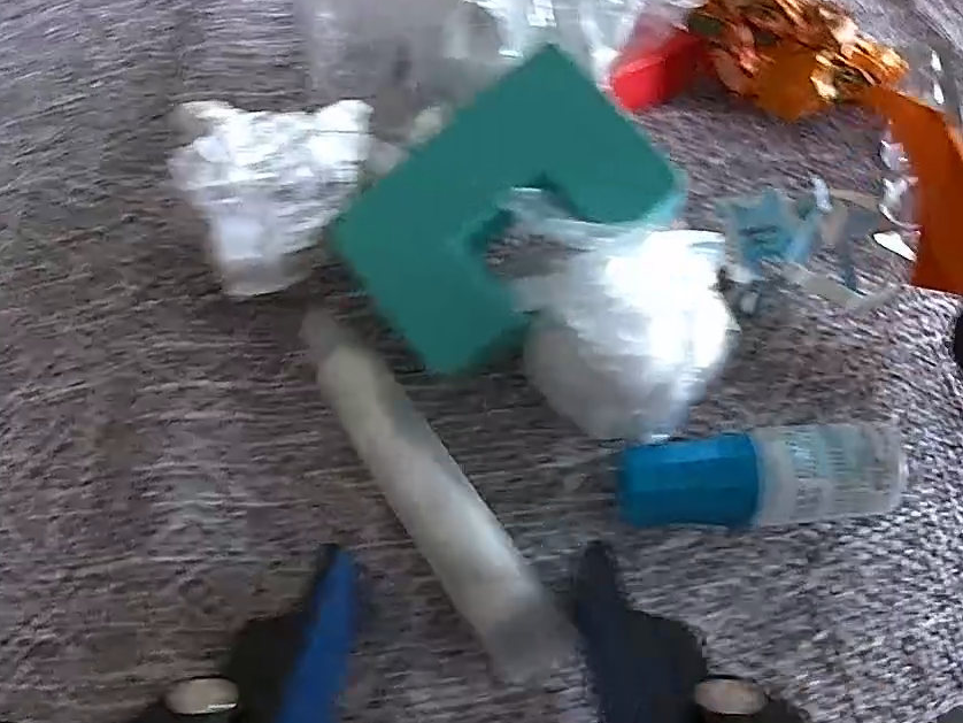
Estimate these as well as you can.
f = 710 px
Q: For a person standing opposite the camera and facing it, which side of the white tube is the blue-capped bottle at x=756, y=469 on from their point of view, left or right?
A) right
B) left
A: B
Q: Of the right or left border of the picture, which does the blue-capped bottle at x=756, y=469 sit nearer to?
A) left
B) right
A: B
